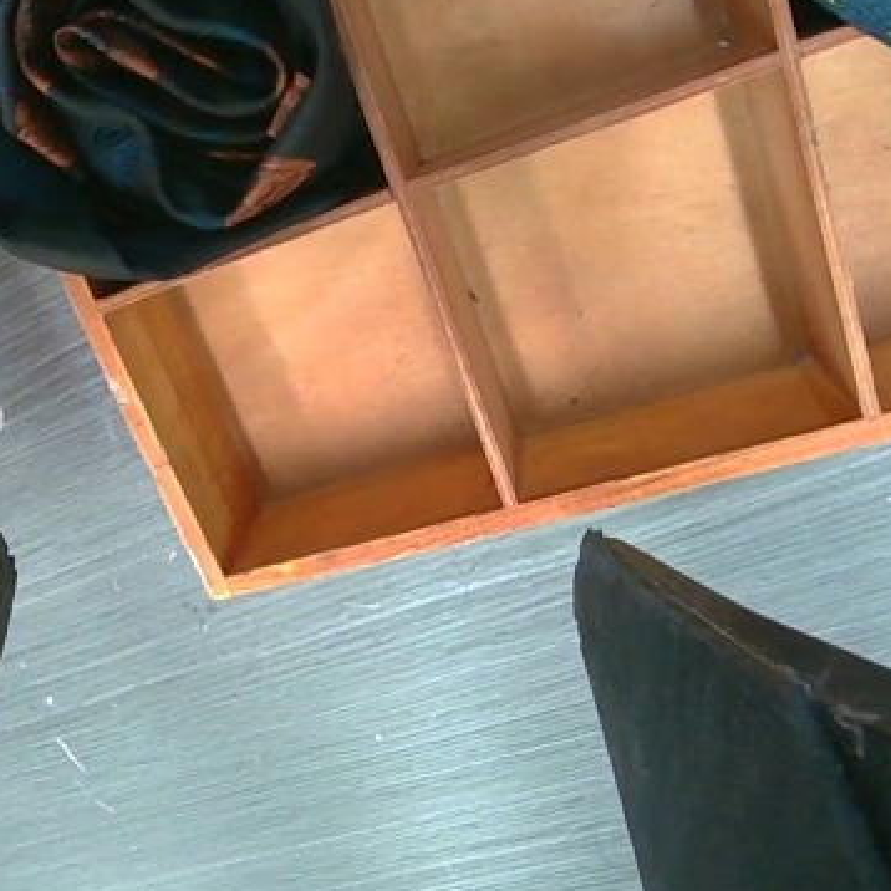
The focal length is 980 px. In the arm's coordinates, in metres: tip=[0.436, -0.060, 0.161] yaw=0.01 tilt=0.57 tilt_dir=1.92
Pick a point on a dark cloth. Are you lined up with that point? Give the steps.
Dark cloth: at (135, 95)
Going straight down, the gripper lands at: (401, 334)
Offset right in the image ~ -0.056 m
Offset up in the image ~ 0.066 m
Image right, in the arm's axes = (cos(yaw), sin(yaw)) = (cos(0.01), sin(0.01)) = (1.000, 0.010)
Image up, in the arm's axes = (-sin(yaw), cos(yaw)) = (-0.010, 1.000)
Move = offset right * image right + offset up * image up = -0.056 * (1.000, 0.010) + 0.066 * (-0.010, 1.000) = (-0.057, 0.065) m
Goal = tip + move = (0.436, -0.060) + (-0.057, 0.065) = (0.379, 0.005) m
Length of the move = sqrt((-0.057)**2 + 0.065**2) = 0.086 m
Lined up (within 0.02 m)? 0.086 >= 0.02, so no
